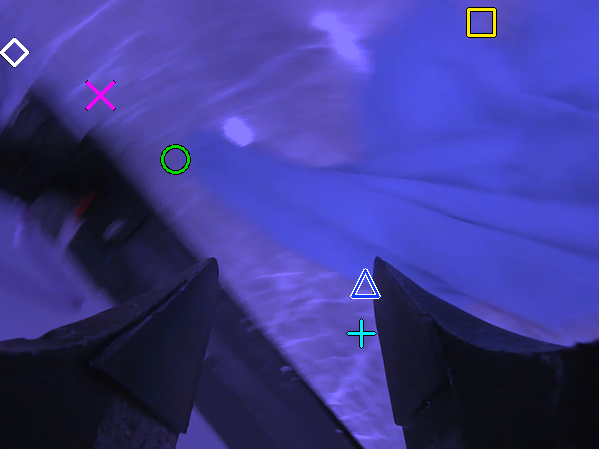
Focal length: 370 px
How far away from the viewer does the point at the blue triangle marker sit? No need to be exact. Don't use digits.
Thirty-four centimetres.
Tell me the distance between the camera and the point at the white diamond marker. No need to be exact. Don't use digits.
Forty-two centimetres.
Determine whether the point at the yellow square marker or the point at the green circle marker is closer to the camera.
The point at the yellow square marker.
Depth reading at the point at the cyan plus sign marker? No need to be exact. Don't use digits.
Thirty-four centimetres.
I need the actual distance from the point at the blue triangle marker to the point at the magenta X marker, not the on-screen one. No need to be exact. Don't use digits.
Thirty-four centimetres.
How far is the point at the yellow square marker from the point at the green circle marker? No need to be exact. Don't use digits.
Thirty centimetres.
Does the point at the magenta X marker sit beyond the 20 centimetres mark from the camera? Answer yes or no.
Yes.
